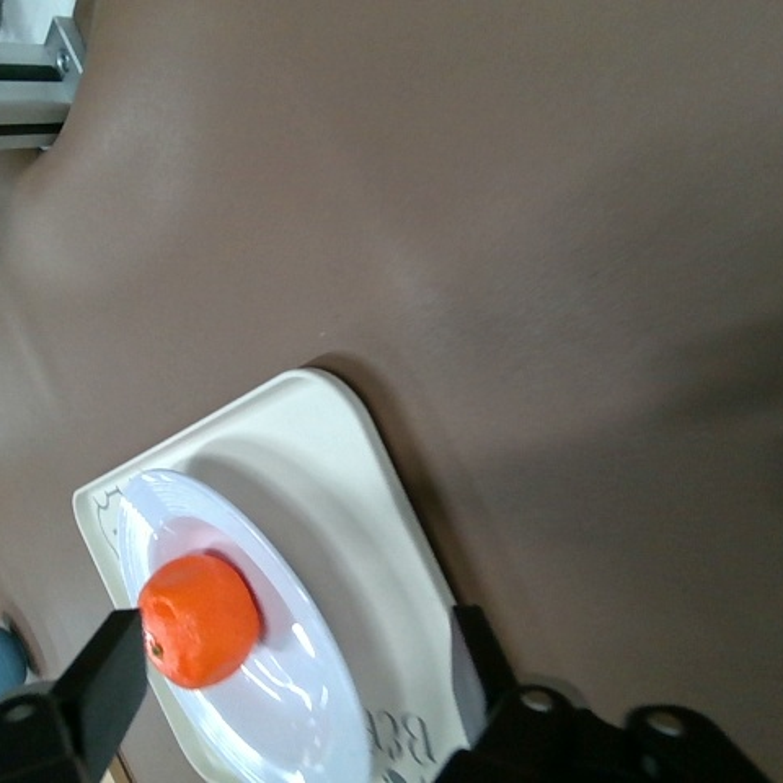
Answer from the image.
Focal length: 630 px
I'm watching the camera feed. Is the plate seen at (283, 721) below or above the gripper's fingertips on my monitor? Below.
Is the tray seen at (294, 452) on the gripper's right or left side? Left.
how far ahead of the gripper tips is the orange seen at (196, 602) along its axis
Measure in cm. 18.8 centimetres.
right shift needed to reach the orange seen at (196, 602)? No.
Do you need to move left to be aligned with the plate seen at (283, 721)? Yes.
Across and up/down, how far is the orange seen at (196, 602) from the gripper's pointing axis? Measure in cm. Left: 6.9 centimetres, down: 8.1 centimetres.
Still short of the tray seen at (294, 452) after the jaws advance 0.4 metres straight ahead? No.
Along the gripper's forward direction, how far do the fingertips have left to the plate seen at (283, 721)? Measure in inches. 9.2 inches.
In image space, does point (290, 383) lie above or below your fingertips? Above.
